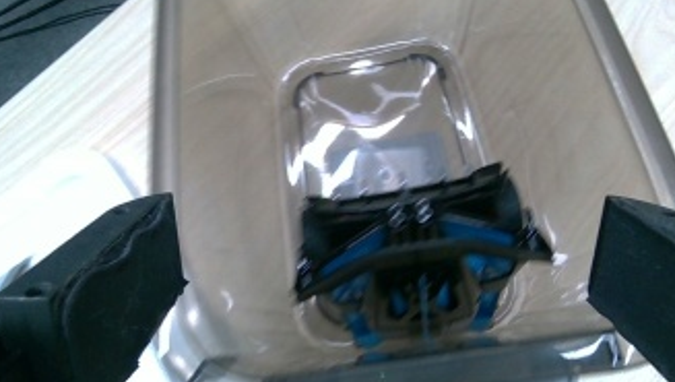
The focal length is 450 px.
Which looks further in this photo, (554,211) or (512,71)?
(512,71)

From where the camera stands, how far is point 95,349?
6.5cm

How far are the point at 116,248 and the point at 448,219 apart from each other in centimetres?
7.7

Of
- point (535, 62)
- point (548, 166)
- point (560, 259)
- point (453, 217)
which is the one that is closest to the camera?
point (453, 217)

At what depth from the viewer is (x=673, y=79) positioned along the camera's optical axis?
277 mm

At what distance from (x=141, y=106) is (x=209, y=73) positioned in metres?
0.06

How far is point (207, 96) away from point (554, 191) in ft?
0.79

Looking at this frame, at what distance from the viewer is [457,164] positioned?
27.7 centimetres

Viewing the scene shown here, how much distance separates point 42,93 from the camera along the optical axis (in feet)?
1.15

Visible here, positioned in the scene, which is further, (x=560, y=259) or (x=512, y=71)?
(x=512, y=71)

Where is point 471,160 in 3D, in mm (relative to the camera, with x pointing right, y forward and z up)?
(83, 277, 19)

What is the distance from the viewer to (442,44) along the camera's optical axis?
1.020ft

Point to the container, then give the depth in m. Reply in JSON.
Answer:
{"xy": [217, 149], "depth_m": 0.307}

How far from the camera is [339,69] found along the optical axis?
1.039 ft

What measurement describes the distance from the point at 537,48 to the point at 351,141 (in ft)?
0.46

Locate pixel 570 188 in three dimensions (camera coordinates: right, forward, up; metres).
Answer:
(0.137, 0.261, 0.001)

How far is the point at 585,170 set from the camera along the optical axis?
0.864 ft

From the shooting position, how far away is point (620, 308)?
83 millimetres
